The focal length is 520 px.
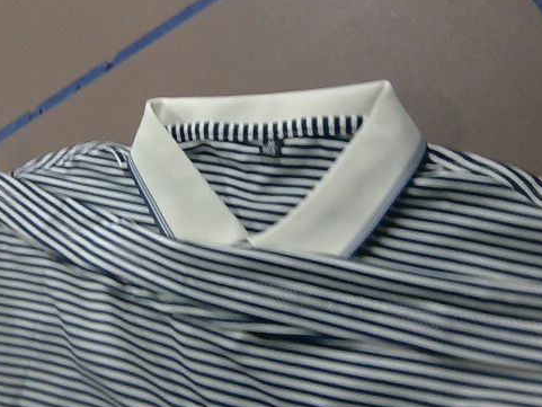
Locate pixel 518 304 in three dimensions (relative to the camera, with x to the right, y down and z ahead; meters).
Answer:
(0.123, 0.050, 0.268)

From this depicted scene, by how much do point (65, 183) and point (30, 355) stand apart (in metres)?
0.120

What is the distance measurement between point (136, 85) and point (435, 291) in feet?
0.810

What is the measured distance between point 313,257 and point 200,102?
13.0 cm

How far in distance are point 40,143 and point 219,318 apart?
204mm

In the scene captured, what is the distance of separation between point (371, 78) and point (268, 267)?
0.130m

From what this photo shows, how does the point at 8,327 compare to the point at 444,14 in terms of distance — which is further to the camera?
the point at 8,327

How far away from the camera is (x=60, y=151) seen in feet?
1.255

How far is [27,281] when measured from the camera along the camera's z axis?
0.364m

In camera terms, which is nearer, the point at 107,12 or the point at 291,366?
the point at 291,366

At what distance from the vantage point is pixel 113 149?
36.3cm

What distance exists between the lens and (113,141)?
0.373m

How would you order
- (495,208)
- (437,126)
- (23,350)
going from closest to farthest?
(495,208) < (437,126) < (23,350)

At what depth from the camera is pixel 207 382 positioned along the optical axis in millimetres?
309

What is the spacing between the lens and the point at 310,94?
320 mm

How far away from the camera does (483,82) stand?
29.5cm

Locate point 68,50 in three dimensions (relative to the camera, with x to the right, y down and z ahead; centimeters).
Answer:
(-16.3, -12.3, 40.6)

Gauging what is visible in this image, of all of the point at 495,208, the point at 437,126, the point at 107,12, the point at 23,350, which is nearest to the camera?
the point at 495,208

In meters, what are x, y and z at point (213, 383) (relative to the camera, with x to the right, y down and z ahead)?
(-0.034, 0.105, 0.307)

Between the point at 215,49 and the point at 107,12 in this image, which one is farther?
the point at 107,12

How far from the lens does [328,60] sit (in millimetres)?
330

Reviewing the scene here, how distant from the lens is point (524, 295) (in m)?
0.268
